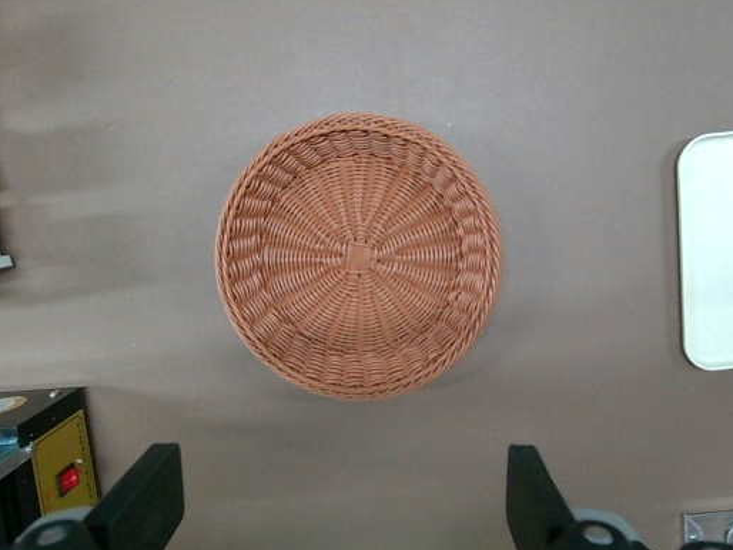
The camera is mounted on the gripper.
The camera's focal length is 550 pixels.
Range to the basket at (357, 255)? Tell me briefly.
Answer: The basket at (357, 255) sits 612 millimeters from the camera.
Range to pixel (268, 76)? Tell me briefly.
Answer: Pixel (268, 76) sits 598 millimeters from the camera.
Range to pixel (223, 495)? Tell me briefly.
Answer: Pixel (223, 495) sits 666 millimeters from the camera.
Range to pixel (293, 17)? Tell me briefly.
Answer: Pixel (293, 17) sits 589 millimeters from the camera.
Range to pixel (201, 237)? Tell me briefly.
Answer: Pixel (201, 237) sits 625 millimeters from the camera.
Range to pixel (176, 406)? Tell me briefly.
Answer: Pixel (176, 406) sits 654 millimeters from the camera.
